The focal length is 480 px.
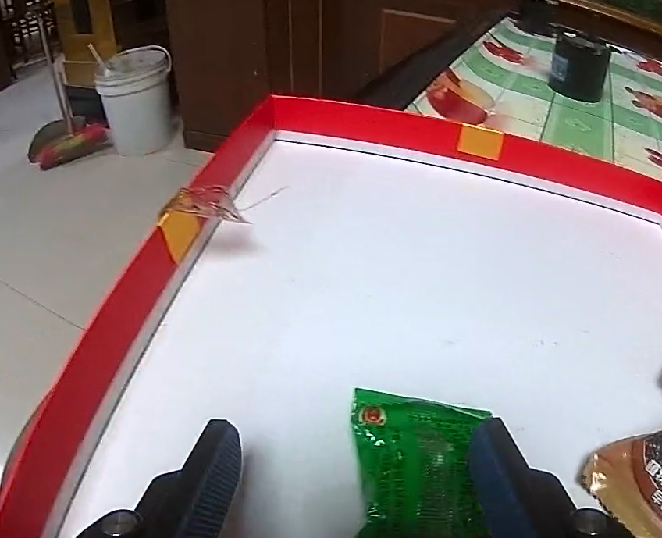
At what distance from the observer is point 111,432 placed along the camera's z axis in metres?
0.132

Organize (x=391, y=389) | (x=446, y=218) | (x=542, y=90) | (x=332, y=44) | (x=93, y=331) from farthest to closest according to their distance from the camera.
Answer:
(x=332, y=44), (x=542, y=90), (x=446, y=218), (x=391, y=389), (x=93, y=331)

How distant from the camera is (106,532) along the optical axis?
68 millimetres

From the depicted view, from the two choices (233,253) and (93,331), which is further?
(233,253)

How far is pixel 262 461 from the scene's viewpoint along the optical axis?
13.1 cm

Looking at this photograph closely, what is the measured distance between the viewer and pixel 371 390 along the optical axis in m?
0.152

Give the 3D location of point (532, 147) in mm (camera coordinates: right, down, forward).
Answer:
(112, -70, 249)

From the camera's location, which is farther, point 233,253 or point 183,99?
point 183,99

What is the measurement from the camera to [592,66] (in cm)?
37.7

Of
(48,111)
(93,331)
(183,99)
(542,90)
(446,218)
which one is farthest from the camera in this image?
(48,111)

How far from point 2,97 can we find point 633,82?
136.18 inches

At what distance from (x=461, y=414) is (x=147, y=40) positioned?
2.118 m

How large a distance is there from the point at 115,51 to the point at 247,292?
1.989m

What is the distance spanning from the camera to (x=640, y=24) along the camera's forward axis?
3.181 feet

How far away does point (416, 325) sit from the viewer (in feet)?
0.569

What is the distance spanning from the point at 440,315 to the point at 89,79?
217.3 centimetres

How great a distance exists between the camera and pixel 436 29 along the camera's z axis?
1.264 meters

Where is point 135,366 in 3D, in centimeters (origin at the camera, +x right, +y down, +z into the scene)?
(-6.6, 3.2, 15.1)

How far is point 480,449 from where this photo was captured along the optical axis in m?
0.103

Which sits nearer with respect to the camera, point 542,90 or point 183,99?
point 542,90

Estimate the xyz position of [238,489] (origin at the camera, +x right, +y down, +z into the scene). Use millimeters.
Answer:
(-27, 62, 124)

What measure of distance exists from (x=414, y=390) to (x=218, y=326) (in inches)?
2.80

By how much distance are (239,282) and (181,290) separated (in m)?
0.023
